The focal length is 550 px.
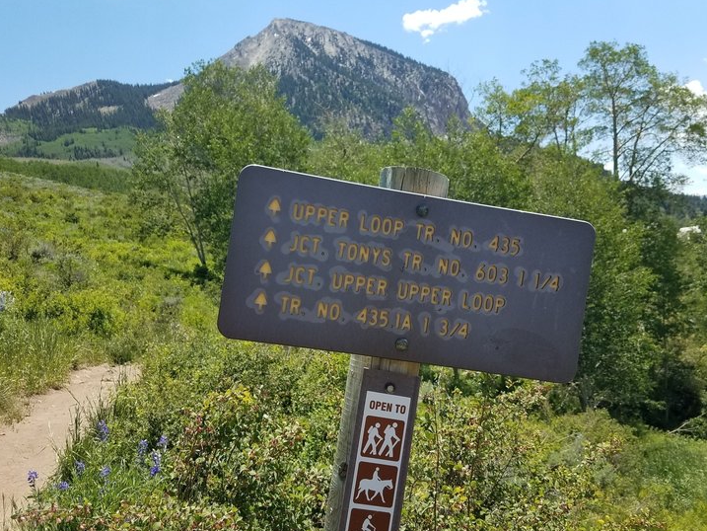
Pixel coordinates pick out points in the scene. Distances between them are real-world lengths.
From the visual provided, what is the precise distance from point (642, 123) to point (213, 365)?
95.4 feet

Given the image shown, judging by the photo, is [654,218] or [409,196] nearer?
[409,196]

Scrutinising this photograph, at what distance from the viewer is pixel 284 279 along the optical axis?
5.97ft

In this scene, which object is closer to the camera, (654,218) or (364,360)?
(364,360)

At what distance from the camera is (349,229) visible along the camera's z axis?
1866 mm

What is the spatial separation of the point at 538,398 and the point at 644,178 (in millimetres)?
29333

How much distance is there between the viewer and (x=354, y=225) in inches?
73.7

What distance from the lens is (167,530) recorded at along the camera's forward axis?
244 cm

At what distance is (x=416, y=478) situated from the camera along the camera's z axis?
10.7 feet

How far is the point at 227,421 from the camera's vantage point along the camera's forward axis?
2.91 m

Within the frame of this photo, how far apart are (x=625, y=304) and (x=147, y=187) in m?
20.3

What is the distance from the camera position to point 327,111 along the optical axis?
3155 centimetres

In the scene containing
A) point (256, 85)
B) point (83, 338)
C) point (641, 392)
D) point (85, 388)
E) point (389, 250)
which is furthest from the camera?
point (256, 85)

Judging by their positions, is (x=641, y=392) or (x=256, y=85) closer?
(x=641, y=392)

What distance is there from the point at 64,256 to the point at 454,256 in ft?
51.8

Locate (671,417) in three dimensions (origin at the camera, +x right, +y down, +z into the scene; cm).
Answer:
(1483, 705, 2622)

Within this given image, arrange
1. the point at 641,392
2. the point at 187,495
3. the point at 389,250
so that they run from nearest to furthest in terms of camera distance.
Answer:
the point at 389,250 → the point at 187,495 → the point at 641,392

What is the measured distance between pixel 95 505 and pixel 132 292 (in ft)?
41.5

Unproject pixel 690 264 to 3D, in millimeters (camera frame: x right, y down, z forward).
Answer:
(18004, -78, 30188)

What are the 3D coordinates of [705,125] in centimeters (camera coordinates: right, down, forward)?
(1715, -680, 2764)

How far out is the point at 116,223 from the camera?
28.9m

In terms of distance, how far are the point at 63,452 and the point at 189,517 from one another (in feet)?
10.1

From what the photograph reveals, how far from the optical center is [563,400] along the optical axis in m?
16.6
